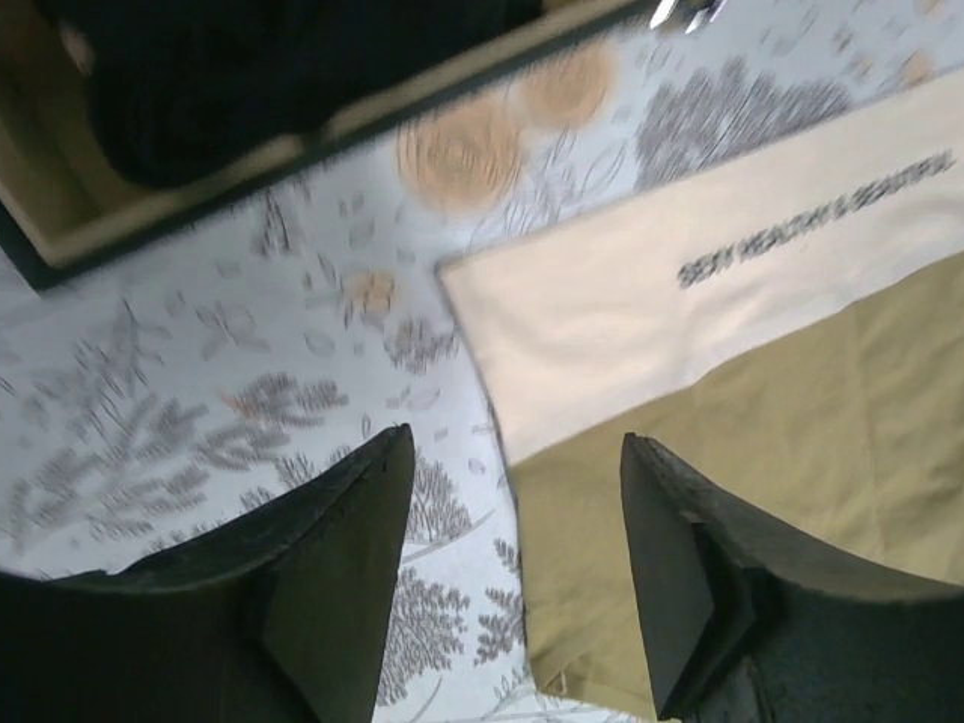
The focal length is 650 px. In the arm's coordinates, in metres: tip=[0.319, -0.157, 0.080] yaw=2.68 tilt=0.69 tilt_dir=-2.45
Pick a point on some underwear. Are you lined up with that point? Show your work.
Underwear: at (848, 315)
Spot straight below the gripper: (449, 370)
Gap right in the picture ≈ 0.165 m
Gap up in the picture ≈ 0.011 m
Picture right, in the arm's axes = (cos(yaw), sin(yaw)) = (cos(2.68), sin(2.68)) = (-0.895, 0.445)
Picture up, in the arm's axes = (-sin(yaw), cos(yaw)) = (-0.445, -0.895)
Move = gap right · picture right + gap up · picture up = 0.165 · (-0.895, 0.445) + 0.011 · (-0.445, -0.895) = (-0.153, 0.064) m
Goal = tip + move = (0.319, -0.157) + (-0.153, 0.064) = (0.166, -0.093) m
Distance to move = √((-0.153)² + 0.064²) = 0.166 m
Lined up (within 0.02 m)? 0.166 ≥ 0.02, so no
